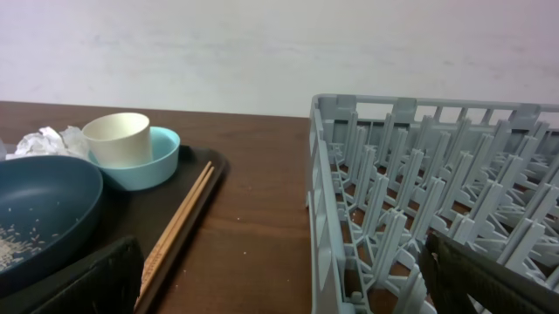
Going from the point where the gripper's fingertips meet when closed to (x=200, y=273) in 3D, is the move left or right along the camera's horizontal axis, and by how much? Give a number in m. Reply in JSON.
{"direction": "left", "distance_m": 0.075}

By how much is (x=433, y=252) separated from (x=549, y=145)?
0.53 metres

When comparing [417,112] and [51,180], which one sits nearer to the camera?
[51,180]

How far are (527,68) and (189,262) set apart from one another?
666 mm

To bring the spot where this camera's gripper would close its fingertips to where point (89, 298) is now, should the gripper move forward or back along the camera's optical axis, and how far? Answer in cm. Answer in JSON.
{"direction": "back", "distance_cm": 2.4}

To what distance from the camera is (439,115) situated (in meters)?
0.44

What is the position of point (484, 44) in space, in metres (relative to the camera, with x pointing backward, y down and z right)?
(-0.514, -0.203, 0.381)

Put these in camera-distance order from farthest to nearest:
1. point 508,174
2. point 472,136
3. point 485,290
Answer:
point 472,136
point 508,174
point 485,290

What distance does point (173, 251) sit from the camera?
29.3cm

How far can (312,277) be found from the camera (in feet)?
0.84

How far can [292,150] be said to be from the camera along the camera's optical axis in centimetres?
49.4

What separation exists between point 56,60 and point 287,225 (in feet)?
2.04

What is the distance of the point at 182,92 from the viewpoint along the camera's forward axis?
612 mm

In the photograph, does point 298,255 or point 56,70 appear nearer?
point 298,255

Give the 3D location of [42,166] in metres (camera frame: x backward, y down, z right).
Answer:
(-0.359, 0.014, -0.300)

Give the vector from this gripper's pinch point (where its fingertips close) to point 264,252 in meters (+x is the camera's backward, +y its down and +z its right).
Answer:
(-0.208, 0.069, -0.013)

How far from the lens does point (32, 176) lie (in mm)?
357

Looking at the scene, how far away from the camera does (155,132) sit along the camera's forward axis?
1.402ft

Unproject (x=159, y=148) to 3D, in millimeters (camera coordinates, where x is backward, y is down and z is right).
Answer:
(-416, -10, -173)

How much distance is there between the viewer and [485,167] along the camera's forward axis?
1.410 ft

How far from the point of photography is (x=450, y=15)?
1.633ft

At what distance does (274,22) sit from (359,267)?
1.479 feet

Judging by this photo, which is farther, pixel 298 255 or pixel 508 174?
pixel 508 174

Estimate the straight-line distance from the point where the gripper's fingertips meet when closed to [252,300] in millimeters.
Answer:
189

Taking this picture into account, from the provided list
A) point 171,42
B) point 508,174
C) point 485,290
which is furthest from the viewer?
point 171,42

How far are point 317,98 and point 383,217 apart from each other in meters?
0.20

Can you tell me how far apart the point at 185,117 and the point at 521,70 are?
0.66 m
